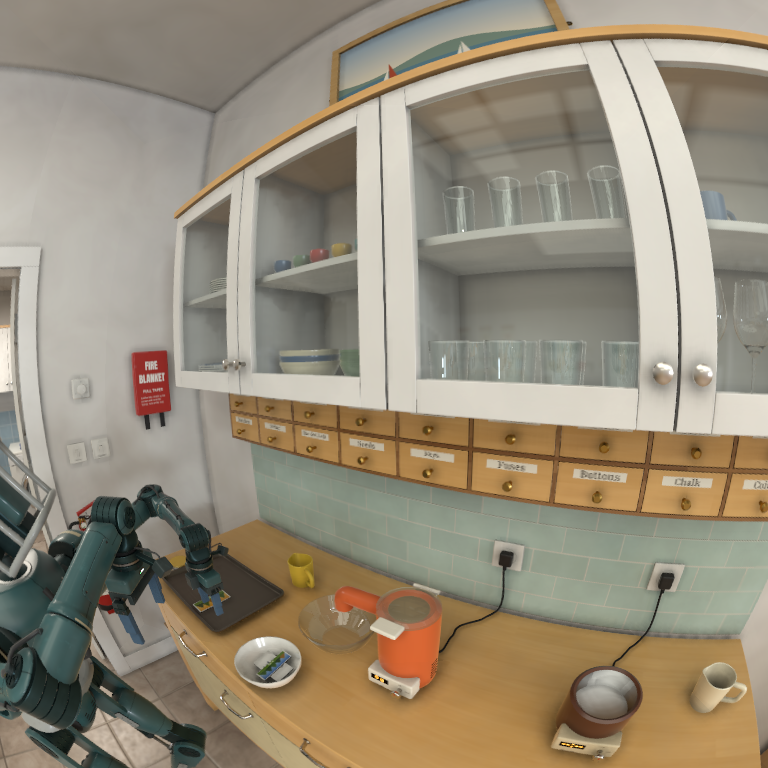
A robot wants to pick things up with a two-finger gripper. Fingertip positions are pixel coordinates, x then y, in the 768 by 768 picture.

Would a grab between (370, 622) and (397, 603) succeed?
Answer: Yes

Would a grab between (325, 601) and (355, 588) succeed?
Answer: No

